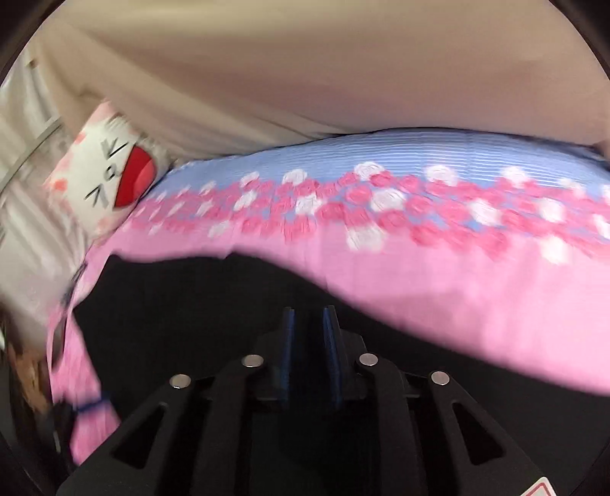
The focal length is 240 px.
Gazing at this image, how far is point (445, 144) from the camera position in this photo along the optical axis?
235 millimetres

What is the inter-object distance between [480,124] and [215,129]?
43.8cm

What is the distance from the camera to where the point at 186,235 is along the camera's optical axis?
0.310 m

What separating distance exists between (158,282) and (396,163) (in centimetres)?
29.8

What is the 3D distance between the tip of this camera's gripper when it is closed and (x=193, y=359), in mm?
93

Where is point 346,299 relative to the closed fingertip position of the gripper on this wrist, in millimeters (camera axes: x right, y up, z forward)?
(27, 5, 44)

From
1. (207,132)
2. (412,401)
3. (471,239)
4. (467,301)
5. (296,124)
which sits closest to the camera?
(412,401)

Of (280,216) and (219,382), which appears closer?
(219,382)

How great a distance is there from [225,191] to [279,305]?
0.267 metres

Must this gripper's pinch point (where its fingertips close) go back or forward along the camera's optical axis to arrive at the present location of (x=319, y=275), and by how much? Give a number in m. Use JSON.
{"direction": "forward", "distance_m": 0.065}

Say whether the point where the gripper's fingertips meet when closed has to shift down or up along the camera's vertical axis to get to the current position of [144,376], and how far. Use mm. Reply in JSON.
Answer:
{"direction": "down", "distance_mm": 68}

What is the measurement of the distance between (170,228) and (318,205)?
26.3 cm

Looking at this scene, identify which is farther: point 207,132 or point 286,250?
point 207,132

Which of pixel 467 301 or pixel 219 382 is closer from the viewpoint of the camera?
pixel 219 382

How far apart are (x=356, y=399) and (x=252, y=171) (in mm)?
361

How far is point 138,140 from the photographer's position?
449mm

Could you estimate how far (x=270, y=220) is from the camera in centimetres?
25.9

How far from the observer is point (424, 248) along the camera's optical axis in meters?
0.174

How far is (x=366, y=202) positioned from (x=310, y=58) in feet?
0.574

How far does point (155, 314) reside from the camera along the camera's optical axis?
0.603ft

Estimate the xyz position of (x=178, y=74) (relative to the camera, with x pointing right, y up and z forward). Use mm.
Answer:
(-202, 284, 238)

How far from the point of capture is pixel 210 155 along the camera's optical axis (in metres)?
0.466

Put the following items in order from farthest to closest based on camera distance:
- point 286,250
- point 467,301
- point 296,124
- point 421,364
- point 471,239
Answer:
1. point 296,124
2. point 286,250
3. point 471,239
4. point 467,301
5. point 421,364

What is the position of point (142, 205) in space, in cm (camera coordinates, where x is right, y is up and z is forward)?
(-44.3, 13.6, 50.0)

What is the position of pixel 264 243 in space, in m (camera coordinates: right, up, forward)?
(-0.046, 0.014, 0.239)

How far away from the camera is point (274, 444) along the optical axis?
3.79 inches

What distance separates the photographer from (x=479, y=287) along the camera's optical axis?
0.138 metres
